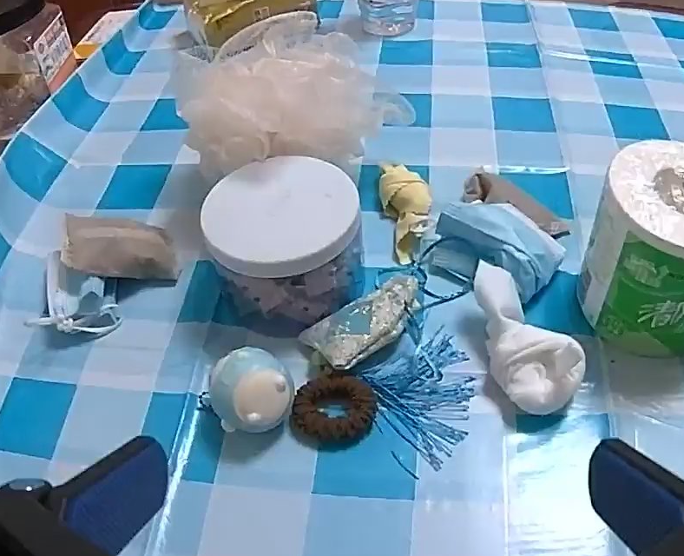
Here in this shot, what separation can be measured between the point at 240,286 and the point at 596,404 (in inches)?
8.73

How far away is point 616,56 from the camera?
24.46 inches

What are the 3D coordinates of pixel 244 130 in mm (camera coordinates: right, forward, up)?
(-64, 410, 95)

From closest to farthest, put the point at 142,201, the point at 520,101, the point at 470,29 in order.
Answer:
the point at 142,201 → the point at 520,101 → the point at 470,29

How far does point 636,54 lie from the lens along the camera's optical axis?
24.60 inches

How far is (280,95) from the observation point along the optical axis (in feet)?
1.34

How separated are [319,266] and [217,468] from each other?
12.8cm

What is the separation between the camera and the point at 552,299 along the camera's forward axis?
407 millimetres

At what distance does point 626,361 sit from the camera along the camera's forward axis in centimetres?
36.9

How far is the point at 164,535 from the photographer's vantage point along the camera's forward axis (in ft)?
1.05

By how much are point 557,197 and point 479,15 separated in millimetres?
330

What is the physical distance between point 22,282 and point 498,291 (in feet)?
1.14

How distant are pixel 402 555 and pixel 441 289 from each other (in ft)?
0.59

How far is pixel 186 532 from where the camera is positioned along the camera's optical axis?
0.32 meters

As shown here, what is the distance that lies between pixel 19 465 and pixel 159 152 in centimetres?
30.5

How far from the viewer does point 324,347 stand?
37.2 centimetres

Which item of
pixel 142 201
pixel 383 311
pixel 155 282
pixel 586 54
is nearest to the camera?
pixel 383 311

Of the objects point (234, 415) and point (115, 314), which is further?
point (115, 314)

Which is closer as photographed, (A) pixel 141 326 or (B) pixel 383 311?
(B) pixel 383 311

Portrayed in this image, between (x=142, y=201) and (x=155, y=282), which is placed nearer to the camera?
(x=155, y=282)

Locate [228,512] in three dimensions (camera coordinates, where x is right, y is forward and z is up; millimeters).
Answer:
(-62, 328, -125)

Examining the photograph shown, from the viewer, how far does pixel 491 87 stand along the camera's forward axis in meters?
0.59

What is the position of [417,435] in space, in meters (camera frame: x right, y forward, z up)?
(0.041, 0.351, -0.087)
